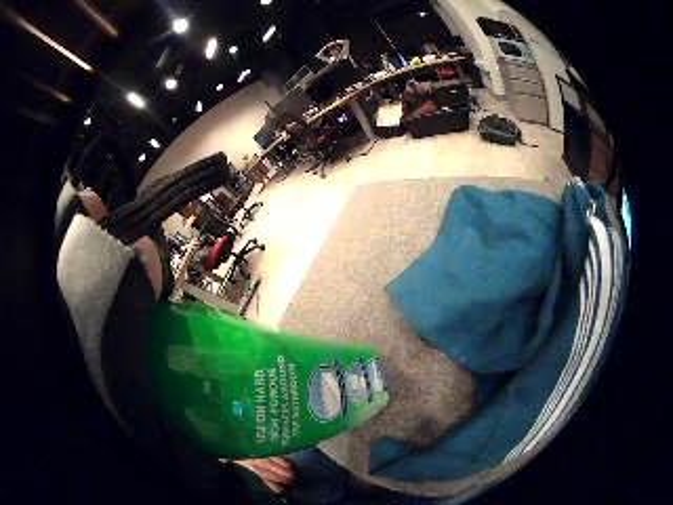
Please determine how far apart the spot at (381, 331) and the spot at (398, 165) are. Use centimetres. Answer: My estimate is 149.4 centimetres.
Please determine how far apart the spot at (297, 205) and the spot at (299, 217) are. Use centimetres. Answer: My estimate is 37.3 centimetres.
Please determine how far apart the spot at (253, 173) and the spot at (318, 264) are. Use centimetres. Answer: My estimate is 513.6 centimetres.
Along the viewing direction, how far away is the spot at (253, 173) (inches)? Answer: Its depth is about 163.9 inches.
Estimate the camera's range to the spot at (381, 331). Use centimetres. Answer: Its depth is about 16.7 centimetres.
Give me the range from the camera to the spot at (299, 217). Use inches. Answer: 73.2 inches.
